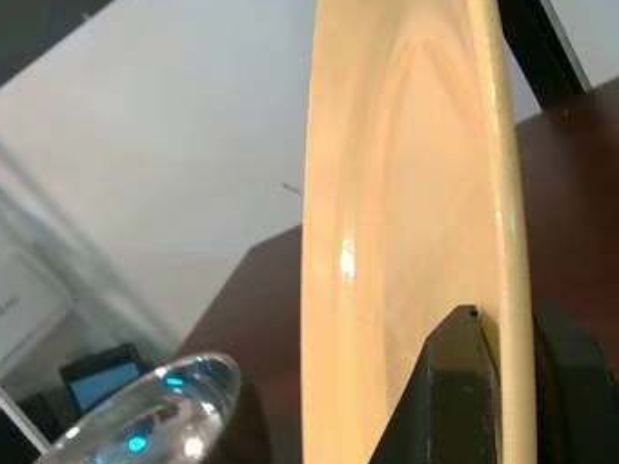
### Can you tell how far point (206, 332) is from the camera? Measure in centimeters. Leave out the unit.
67.7

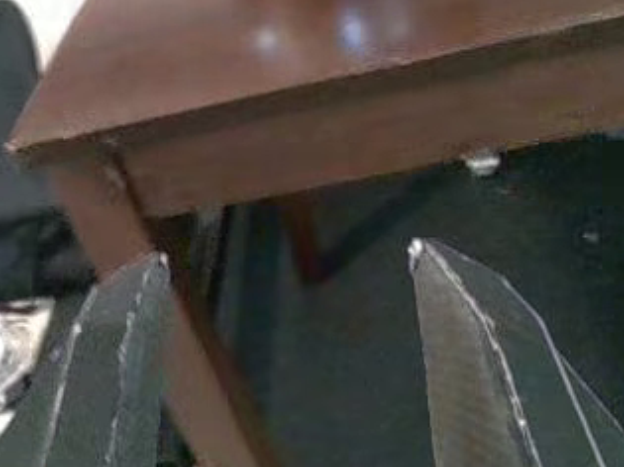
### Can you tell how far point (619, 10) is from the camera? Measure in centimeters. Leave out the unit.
36.6

